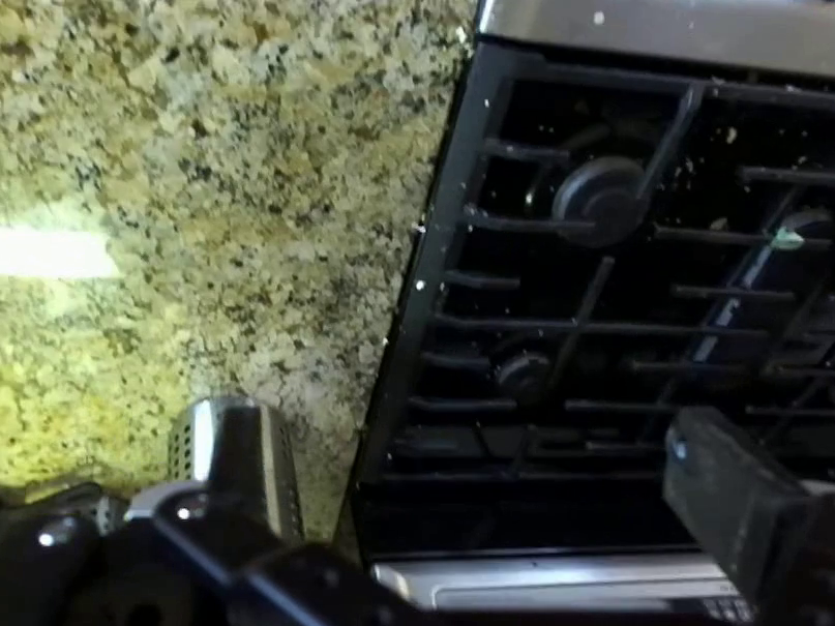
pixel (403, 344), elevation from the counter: 0.6 inches.
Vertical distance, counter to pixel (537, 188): 0.6 inches.
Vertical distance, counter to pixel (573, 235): 0.8 inches.
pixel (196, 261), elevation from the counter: 0.0 inches.
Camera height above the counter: 21.3 inches.
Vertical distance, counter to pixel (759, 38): 1.1 inches.
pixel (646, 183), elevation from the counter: 0.8 inches.
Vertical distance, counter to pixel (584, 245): 0.8 inches.
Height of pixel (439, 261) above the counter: 0.8 inches.
